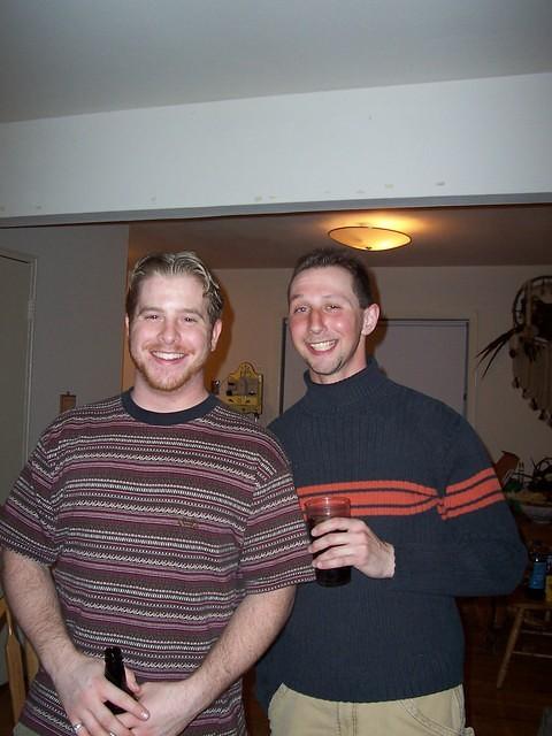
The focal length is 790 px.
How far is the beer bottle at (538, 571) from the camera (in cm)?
405.0
